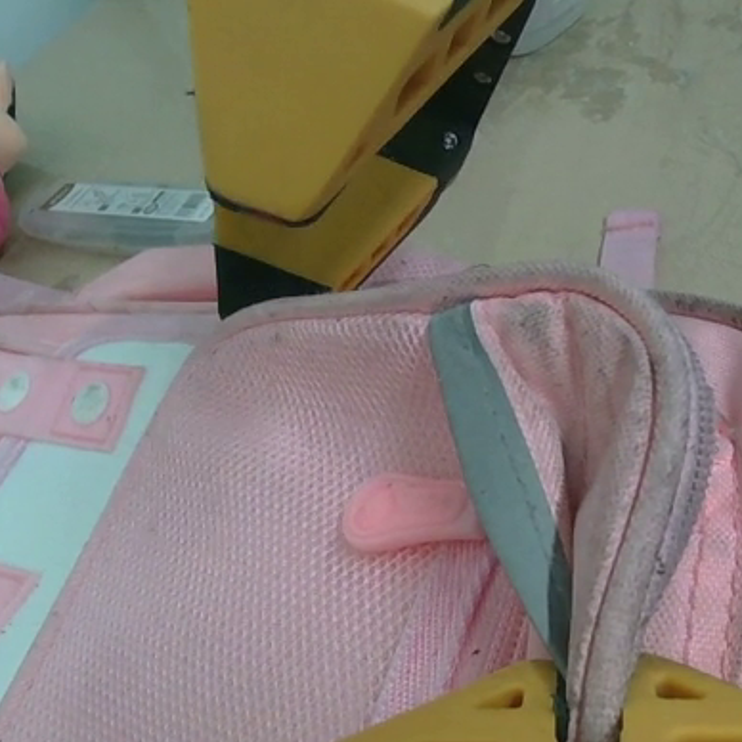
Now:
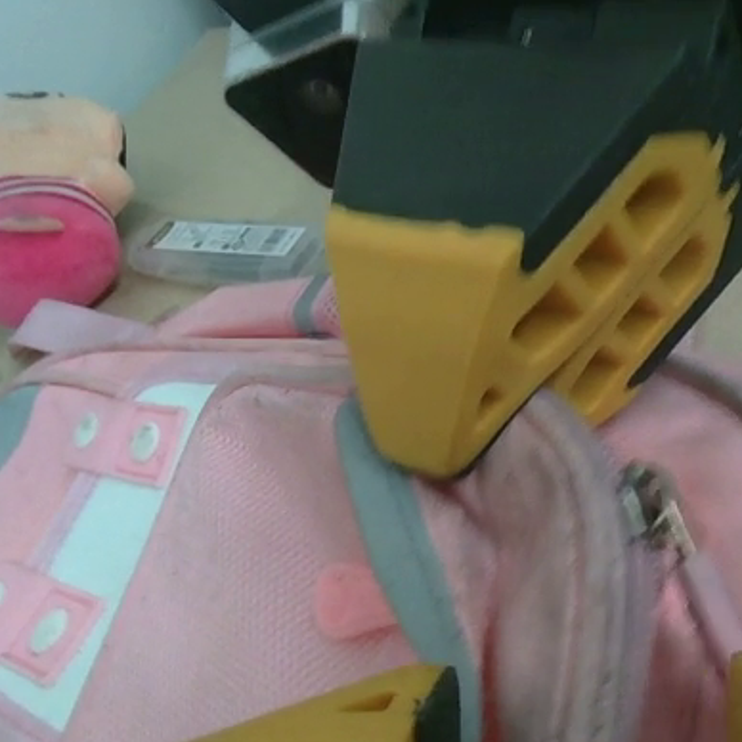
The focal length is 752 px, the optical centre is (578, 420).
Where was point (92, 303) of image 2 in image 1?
out of view
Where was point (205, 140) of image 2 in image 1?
[107, 101]
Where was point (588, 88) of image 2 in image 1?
out of view
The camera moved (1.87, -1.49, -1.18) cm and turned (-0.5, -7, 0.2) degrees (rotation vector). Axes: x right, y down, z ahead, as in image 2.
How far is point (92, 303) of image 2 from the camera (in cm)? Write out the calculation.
In image 1: out of view, so can't triangulate
Depth ≈ 46.8 cm
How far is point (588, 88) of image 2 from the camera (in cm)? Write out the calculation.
In image 1: out of view, so can't triangulate
Depth ≈ 9.8 cm
